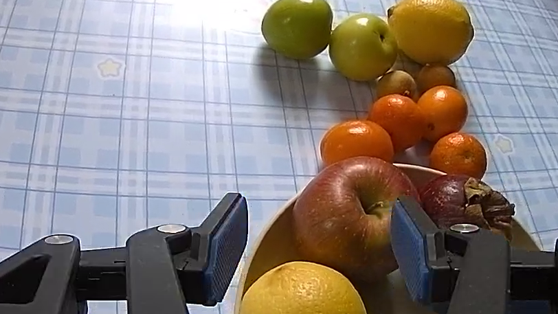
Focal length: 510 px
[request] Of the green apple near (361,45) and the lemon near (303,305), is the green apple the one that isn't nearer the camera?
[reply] yes
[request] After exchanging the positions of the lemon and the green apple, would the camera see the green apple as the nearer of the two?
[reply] yes
